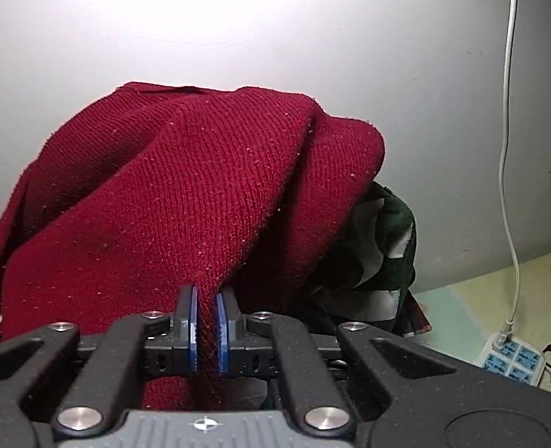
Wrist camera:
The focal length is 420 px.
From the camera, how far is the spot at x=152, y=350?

Maybe 90 millimeters.

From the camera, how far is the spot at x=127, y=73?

Maybe 378 millimeters.

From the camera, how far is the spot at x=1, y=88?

Maybe 346 millimeters.

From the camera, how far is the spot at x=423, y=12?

Maybe 420 millimeters.

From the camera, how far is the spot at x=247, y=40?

Maybe 392 millimeters.

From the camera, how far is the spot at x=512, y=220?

Maybe 649 millimeters.

